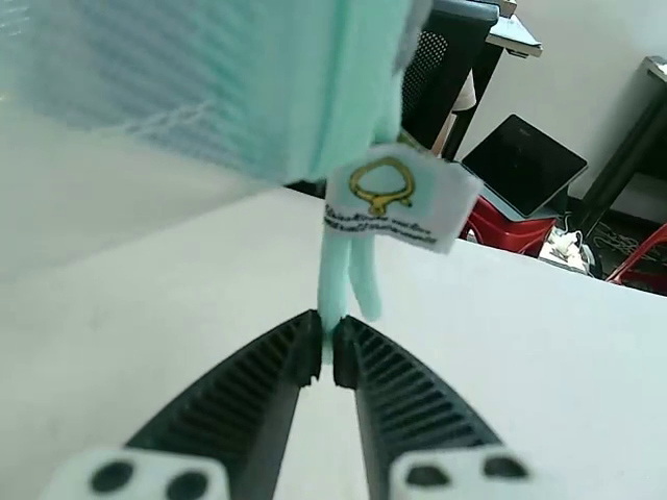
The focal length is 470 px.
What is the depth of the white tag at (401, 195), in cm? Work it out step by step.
True size ~ 2.5 cm
Edge pixels: (394, 237), (411, 148)
Size in pixels = sqrt((411 - 394)**2 + (237 - 148)**2) = 91 px
Distance = focal length * true size / size in pixels = 470 * 2.5 / 91 = 12.9 cm
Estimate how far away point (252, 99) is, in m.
0.104
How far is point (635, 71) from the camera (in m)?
1.903
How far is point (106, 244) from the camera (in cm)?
31.4
